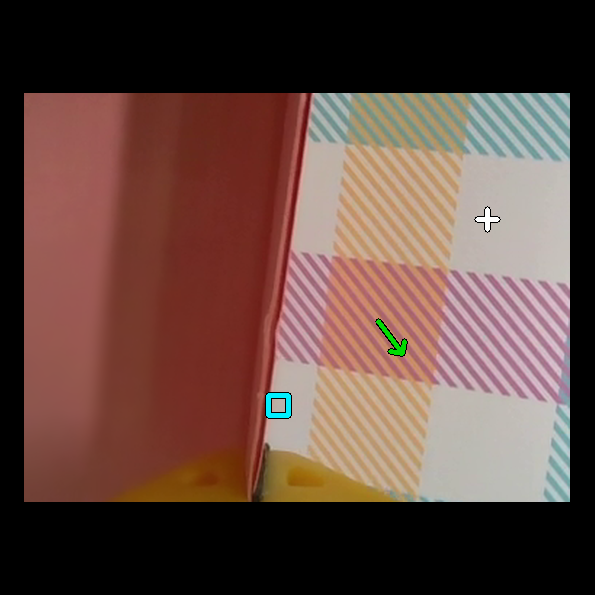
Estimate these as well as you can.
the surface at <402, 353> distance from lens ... 45.0 centimeters.
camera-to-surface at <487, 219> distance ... 43.5 centimeters.
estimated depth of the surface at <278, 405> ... 46.3 centimeters.
